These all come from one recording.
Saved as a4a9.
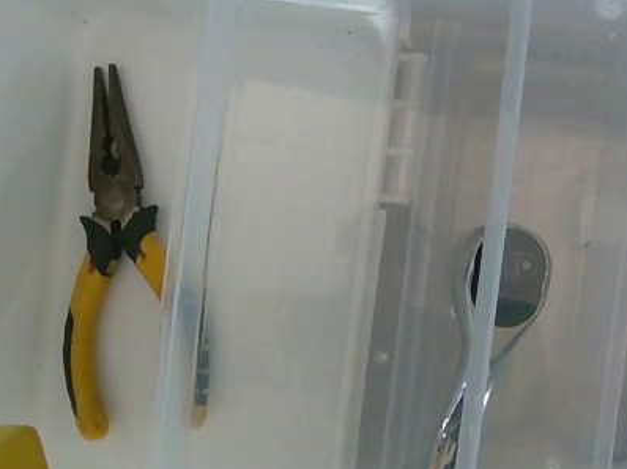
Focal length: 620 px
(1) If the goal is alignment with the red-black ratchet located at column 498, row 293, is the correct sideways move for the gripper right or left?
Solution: right
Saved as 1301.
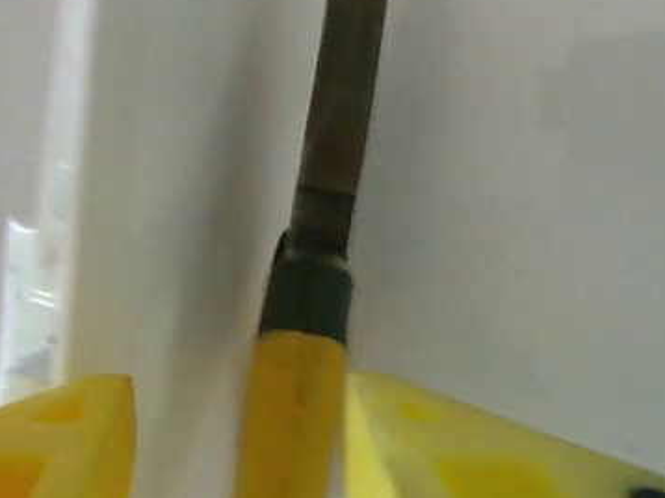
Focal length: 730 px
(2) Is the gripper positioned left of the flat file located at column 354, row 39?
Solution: yes
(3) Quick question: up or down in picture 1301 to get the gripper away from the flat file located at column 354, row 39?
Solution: down
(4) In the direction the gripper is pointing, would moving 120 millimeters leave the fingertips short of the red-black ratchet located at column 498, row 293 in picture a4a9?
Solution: no
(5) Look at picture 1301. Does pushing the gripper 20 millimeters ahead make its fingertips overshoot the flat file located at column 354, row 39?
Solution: no
